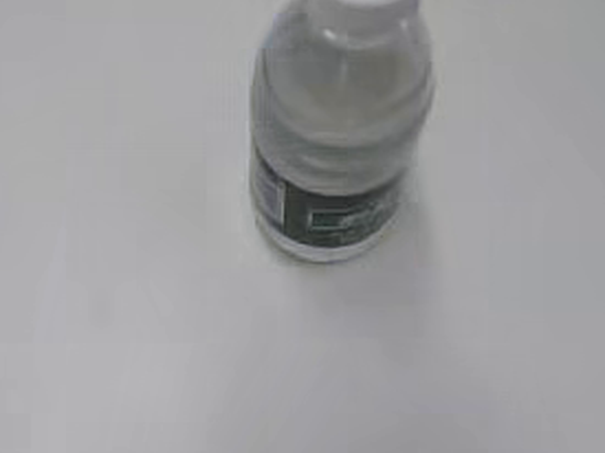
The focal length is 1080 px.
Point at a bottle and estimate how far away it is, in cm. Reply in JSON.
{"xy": [339, 119], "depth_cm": 32.7}
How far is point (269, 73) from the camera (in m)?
0.332
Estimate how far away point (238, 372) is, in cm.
42.3
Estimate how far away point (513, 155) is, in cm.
44.6
